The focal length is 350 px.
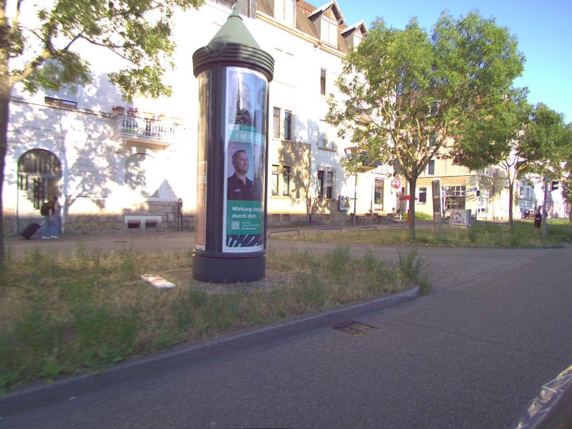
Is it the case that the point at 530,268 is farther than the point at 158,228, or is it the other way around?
the point at 158,228

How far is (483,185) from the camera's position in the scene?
42.9 meters

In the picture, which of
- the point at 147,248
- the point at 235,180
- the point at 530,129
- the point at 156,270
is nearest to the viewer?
the point at 235,180

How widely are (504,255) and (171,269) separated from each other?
34.6 ft

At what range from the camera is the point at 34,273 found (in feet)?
19.8

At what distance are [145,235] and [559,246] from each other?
17707mm

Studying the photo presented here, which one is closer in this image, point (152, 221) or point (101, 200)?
point (101, 200)

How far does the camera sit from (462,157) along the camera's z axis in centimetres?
1646

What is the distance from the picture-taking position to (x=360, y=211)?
2720 centimetres

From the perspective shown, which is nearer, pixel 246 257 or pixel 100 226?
pixel 246 257

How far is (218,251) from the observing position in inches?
262

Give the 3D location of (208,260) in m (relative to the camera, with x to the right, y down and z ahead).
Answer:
(-1.47, 0.85, 6.73)

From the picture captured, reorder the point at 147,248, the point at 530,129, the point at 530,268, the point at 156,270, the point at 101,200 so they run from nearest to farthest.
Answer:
the point at 156,270 < the point at 530,268 < the point at 147,248 < the point at 101,200 < the point at 530,129

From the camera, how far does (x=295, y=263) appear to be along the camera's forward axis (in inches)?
338

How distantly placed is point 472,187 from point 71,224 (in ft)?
122

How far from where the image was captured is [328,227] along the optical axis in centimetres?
2182

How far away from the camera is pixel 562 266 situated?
10056 mm

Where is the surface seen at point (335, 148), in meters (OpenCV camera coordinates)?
(3.45, -4.46, 24.99)

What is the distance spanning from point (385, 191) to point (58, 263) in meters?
26.1

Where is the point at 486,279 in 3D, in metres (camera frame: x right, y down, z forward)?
(4.49, 1.39, 8.23)

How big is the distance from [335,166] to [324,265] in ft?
57.7

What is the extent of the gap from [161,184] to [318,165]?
11.1 metres

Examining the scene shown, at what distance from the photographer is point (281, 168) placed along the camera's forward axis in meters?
21.6
